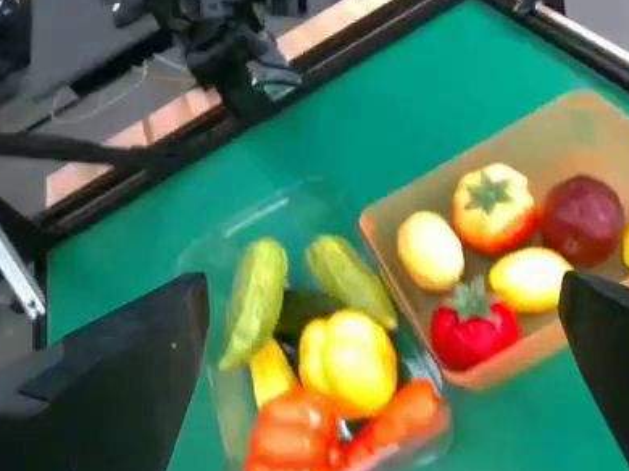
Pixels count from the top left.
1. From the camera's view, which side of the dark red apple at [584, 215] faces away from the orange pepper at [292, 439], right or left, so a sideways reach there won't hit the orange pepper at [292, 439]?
Right.
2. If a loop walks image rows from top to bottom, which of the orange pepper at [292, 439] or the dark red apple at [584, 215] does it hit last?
The orange pepper.
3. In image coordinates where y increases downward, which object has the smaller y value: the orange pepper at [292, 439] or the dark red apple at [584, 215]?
The dark red apple.
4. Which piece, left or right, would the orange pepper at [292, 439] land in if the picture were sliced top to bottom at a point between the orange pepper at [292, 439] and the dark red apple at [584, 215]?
Left.
